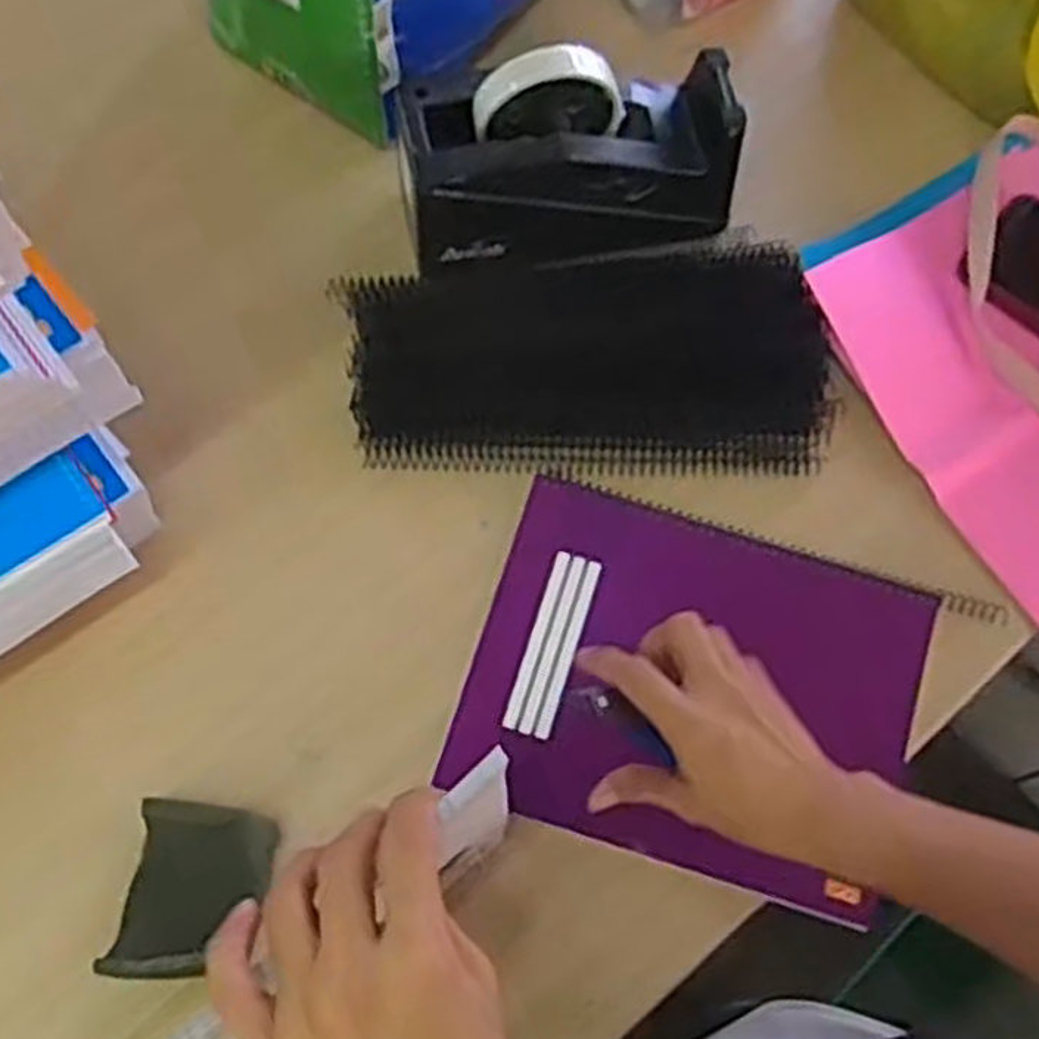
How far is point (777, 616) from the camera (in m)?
0.615
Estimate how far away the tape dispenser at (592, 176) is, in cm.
64.0
